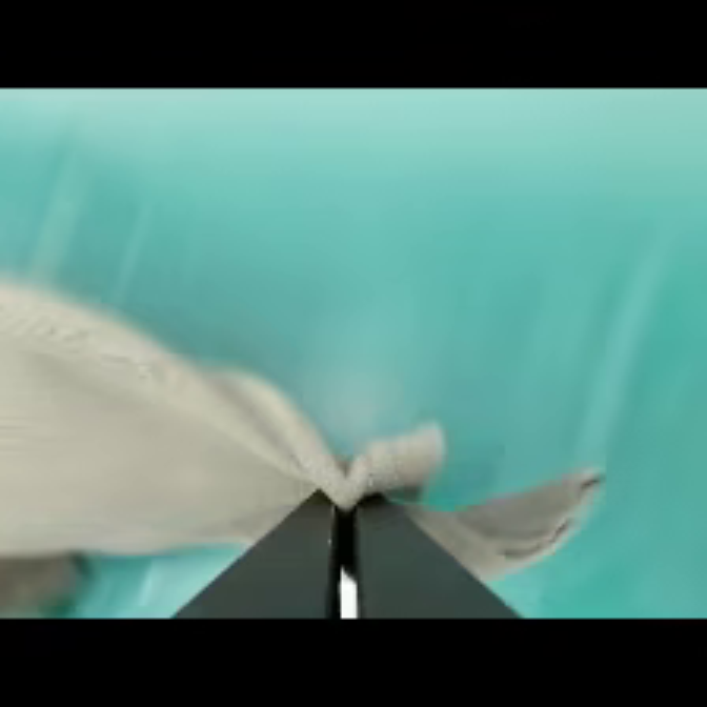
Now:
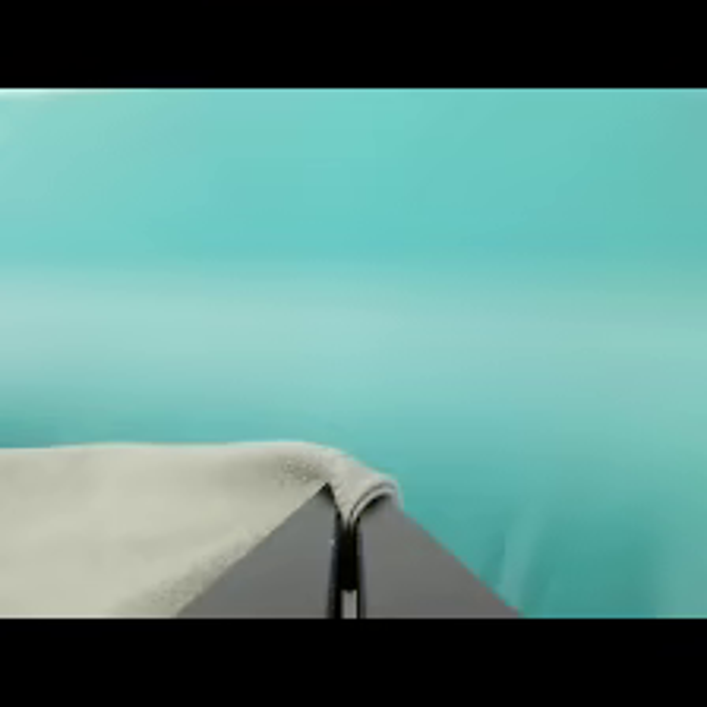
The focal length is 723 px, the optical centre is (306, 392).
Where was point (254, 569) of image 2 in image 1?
on the gripper
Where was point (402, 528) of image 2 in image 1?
on the gripper
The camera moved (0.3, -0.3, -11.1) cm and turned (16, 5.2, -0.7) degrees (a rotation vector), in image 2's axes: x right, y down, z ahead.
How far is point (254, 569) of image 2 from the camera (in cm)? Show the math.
In image 1: it moves with the camera, so can't triangulate
Depth by eye ≈ 11.9 cm
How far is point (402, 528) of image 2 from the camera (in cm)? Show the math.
In image 1: it moves with the camera, so can't triangulate
Depth by eye ≈ 14.0 cm
